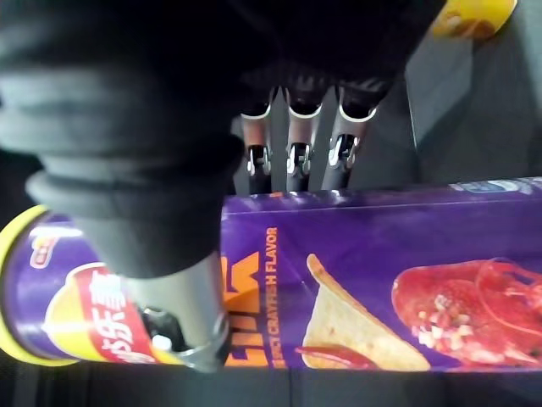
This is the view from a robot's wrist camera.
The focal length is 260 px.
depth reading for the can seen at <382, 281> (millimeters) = 86
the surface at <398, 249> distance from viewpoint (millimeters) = 88
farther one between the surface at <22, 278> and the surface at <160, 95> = surface at <22, 278>
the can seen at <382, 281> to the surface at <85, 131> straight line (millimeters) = 90
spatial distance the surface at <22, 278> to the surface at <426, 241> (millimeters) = 156
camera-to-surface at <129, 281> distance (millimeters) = 62
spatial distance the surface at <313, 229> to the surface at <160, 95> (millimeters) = 69
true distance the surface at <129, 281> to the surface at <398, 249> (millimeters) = 83
